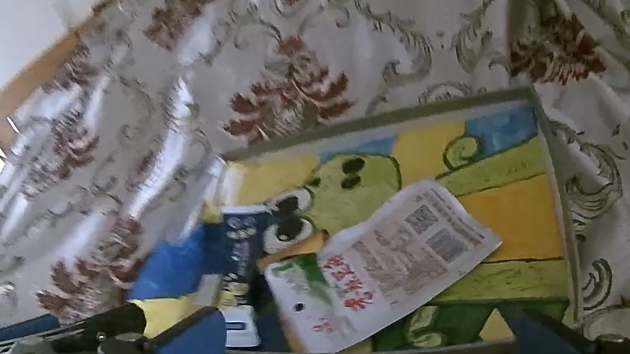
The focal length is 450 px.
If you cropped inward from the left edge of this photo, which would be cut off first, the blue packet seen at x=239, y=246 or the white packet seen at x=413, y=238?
the blue packet
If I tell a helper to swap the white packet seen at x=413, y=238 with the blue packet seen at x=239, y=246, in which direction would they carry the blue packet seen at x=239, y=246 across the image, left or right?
right
